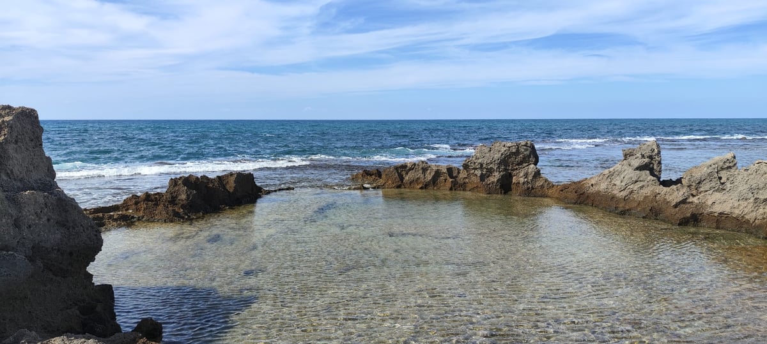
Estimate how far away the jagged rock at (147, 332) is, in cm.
532.4
